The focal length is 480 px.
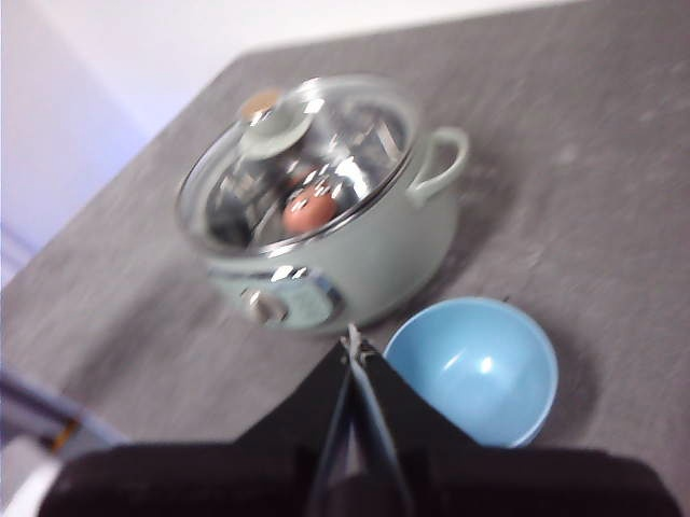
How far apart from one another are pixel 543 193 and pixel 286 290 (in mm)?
273

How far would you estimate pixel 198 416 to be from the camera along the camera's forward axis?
1.527 feet

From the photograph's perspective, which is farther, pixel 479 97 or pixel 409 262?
pixel 479 97

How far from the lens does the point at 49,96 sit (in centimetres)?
127.4

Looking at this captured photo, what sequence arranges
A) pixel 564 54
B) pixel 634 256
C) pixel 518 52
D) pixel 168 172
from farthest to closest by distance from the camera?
pixel 168 172 > pixel 518 52 > pixel 564 54 > pixel 634 256

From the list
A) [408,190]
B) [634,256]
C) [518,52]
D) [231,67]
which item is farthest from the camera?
[231,67]

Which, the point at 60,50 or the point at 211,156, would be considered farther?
the point at 60,50

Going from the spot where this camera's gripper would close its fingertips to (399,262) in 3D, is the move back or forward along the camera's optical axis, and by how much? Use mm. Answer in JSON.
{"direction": "forward", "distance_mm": 262}

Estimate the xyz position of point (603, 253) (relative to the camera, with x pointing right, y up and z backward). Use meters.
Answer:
(0.210, 0.003, -0.412)

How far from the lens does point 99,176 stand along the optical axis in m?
1.425

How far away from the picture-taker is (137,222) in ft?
2.476

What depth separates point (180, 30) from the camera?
3.651 feet

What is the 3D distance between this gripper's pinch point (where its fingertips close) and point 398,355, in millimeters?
245

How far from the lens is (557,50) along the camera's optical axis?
2.032 ft

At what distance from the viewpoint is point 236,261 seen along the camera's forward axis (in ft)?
1.253

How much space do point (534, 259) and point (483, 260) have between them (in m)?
0.044

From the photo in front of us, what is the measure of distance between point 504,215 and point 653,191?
12.8 cm

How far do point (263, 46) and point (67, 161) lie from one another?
698 millimetres

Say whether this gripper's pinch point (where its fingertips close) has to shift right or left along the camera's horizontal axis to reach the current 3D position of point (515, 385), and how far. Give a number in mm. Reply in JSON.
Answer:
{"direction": "right", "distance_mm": 119}

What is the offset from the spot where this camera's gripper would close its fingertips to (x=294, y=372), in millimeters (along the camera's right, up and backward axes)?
(-55, -82, -322)

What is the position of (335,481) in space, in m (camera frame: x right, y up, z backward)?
(-0.004, -0.045, -0.098)

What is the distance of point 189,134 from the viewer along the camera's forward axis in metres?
0.899

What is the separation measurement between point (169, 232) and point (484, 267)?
46.1 cm

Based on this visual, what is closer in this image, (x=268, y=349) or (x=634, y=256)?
(x=634, y=256)

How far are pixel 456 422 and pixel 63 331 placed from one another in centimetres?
53.6

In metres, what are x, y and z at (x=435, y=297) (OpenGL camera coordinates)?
(0.075, -0.038, -0.450)

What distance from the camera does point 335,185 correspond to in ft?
1.799
